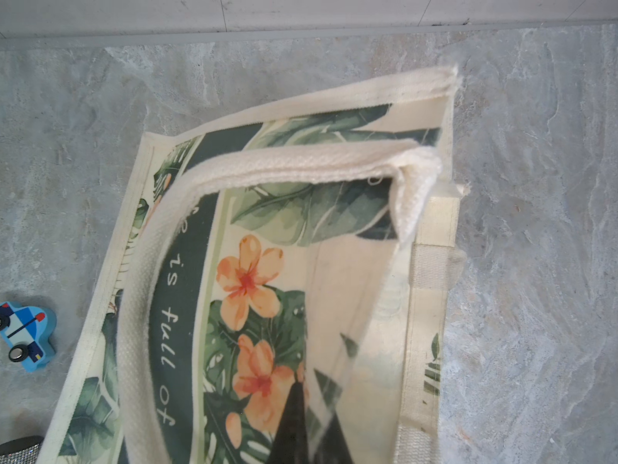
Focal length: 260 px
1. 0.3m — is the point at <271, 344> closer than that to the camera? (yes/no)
yes
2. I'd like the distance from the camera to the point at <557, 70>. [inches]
17.9in
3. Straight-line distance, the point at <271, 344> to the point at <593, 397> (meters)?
0.511m
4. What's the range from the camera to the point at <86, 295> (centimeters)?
30.0cm
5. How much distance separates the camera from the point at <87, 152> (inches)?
13.1in
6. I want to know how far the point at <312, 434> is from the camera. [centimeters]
6.6cm
